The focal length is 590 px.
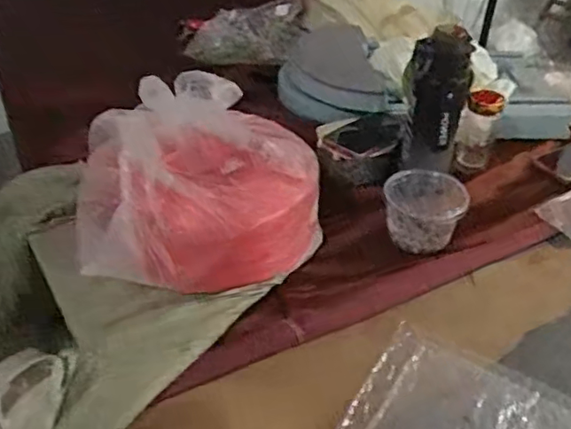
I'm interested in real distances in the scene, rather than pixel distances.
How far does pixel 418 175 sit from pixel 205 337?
0.374 m

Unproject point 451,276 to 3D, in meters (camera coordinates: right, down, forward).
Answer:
(0.217, 0.080, 0.773)

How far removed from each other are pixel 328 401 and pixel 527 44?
2.346 meters

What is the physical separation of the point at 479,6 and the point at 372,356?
2398 millimetres

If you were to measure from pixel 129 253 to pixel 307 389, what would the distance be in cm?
25.5

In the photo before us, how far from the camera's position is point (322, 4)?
4.293ft

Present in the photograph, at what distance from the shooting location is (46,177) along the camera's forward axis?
2.899ft

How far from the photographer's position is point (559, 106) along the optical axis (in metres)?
1.043

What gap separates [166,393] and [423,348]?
29.1 centimetres

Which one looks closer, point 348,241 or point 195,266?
point 195,266

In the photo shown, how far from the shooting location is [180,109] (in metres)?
0.773

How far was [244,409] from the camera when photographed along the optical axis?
2.045 feet

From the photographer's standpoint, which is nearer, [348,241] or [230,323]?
[230,323]

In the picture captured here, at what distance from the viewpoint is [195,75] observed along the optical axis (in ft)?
2.496

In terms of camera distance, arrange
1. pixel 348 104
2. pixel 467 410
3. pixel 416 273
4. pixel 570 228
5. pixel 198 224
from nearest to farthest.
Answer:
pixel 467 410
pixel 198 224
pixel 416 273
pixel 570 228
pixel 348 104

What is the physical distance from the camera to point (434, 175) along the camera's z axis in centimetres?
82.9

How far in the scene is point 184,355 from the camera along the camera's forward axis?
0.645 metres

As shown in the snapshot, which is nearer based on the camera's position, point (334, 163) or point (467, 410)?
point (467, 410)

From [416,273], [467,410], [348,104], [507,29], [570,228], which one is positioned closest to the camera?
[467,410]

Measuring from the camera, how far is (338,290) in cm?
75.4

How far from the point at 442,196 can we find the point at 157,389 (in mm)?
463

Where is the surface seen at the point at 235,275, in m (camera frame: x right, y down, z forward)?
(-0.060, 0.073, 0.715)

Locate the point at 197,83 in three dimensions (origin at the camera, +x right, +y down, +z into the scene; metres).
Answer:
(-0.113, -0.168, 0.761)
